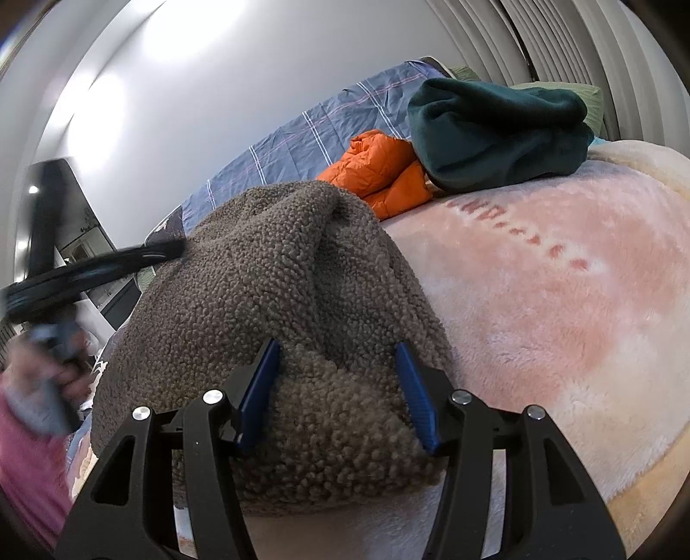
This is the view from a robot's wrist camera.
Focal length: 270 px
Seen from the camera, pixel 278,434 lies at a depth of 78 mm.
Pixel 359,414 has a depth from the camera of 83 mm.
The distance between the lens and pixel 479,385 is 116 mm.
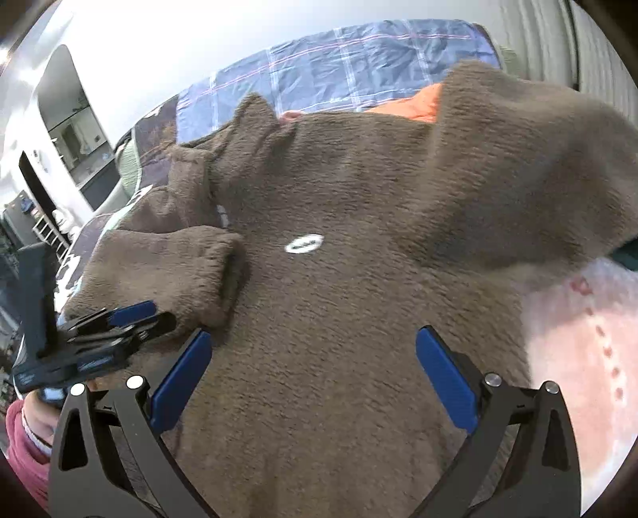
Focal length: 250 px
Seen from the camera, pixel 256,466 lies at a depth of 124 mm.
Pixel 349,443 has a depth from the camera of 121 mm.
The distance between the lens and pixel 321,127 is 256 mm.
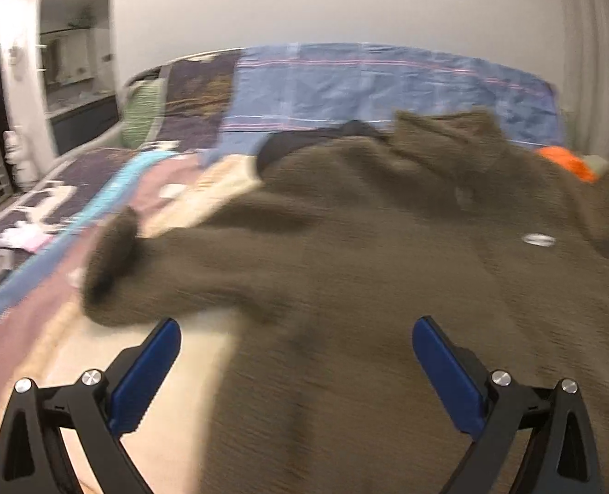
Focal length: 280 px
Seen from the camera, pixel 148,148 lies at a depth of 1109 mm.
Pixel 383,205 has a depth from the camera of 363 mm.
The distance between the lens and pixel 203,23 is 1052 mm.
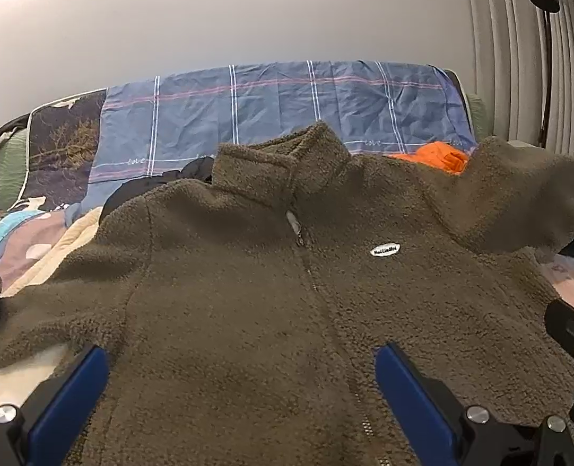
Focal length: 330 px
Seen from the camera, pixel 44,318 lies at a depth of 310 mm.
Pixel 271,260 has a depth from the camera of 418 mm.
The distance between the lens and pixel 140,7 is 1091 mm.
